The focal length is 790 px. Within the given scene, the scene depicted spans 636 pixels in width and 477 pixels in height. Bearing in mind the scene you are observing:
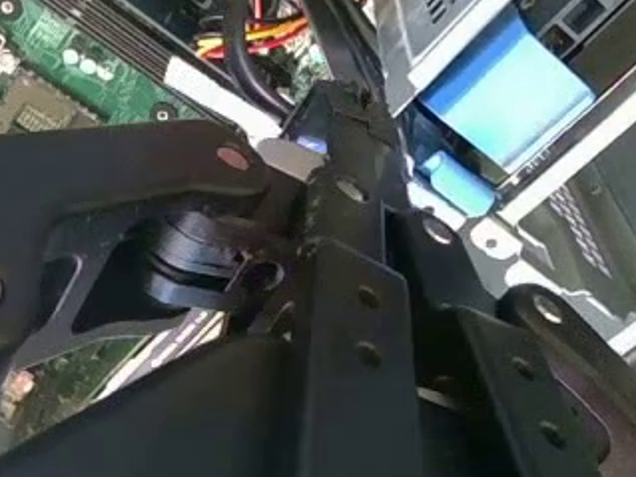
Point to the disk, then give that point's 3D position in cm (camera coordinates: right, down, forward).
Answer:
(505, 86), at (4.0, -3.3, 16.9)

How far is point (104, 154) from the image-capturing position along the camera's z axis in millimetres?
99

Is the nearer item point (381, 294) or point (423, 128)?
point (381, 294)

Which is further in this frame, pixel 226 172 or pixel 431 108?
pixel 431 108

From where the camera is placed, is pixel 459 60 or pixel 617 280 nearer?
pixel 459 60

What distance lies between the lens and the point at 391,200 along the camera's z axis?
0.14 m

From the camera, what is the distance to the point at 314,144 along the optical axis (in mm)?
141

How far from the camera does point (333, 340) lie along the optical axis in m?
0.08

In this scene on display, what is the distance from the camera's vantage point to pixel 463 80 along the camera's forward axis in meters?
0.17

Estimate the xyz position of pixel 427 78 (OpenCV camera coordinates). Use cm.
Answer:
(2.5, -3.6, 17.8)

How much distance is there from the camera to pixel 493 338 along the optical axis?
0.10 meters

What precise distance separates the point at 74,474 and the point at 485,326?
0.176 ft

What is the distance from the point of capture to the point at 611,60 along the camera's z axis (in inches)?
6.69

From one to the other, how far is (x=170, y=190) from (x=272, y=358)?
0.091 feet

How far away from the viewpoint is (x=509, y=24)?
0.17 meters

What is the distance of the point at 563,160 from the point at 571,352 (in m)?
0.08

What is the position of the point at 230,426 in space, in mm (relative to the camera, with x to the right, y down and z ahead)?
(-8, 18, 76)

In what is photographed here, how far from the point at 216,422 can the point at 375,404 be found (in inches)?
0.60
